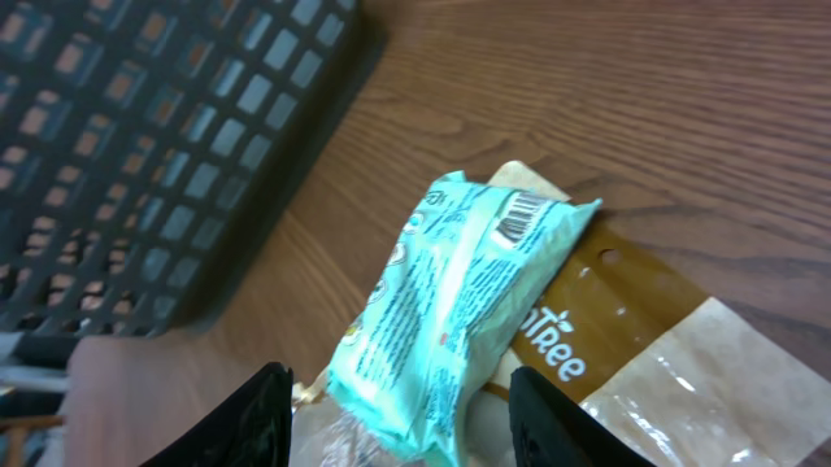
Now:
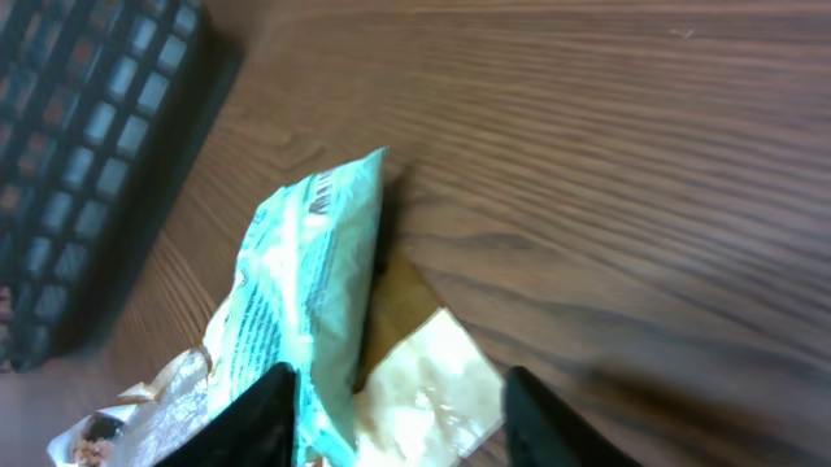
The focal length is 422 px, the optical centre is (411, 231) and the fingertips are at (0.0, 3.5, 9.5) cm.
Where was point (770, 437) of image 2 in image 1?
out of view
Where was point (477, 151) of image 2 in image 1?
[750, 159]
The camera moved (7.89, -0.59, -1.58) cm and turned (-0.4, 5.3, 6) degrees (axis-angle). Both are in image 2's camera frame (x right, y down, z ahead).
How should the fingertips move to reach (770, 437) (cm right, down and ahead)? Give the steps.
In image 1: out of view, so can't triangulate
Depth by eye ≈ 9.8 cm
Right of the camera ≈ 8.5 cm
Down from the camera ≈ 4.9 cm
Offset = (right, down, depth) - fingertips = (8.5, 4.9, 9.8) - (0.0, 3.5, 9.5) = (8.5, 1.4, 0.3) cm
Between the fingers? no
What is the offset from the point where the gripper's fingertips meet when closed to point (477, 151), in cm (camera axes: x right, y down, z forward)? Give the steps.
In image 1: (750, 159)
Lens distortion: small
Without the rotation = (750, 159) rotated by (0.4, -5.3, -6) degrees = (682, 130)
Disparity in x = 682 - 477 = 205 px
Pixels from centre = 682 - 411 = 271 px
Depth = (focal length × move right - pixels from centre × move ahead) / disparity = (422 × 7.89 - 271 × (-1.58)) / 205 = (3329.58 - (-428.18)) / 205 = 3757.76 / 205 = 18.3 cm
Right of the camera = (x - centre x) × depth / focal length = (477 - 411) × 18.3 / 422 = 2.9 cm
Down from the camera = (y - centre y) × depth / focal length = (151 - 231) × 18.3 / 422 = -3.5 cm
Offset = (right, down, depth) - fingertips = (2.9, -3.5, 18.3) - (0.0, 3.5, 9.5) = (2.9, -7.0, 8.8) cm
Between the fingers? no
